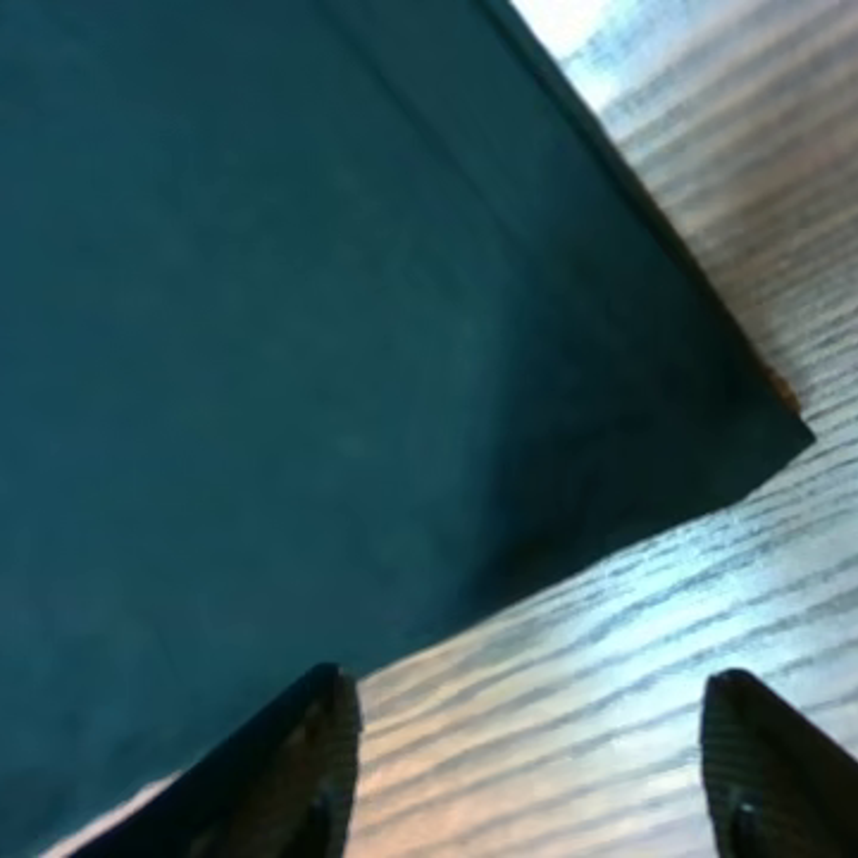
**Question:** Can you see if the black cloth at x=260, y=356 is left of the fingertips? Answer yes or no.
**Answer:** yes

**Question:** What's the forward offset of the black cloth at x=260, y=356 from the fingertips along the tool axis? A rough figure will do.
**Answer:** 0.06 meters

